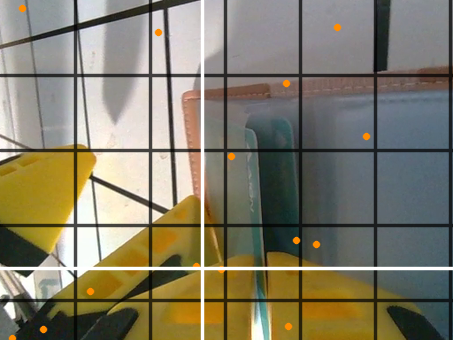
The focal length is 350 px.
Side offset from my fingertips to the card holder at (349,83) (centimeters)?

2.5 cm right

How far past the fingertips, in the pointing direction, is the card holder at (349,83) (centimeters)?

2.9 cm

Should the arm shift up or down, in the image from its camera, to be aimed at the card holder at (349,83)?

up

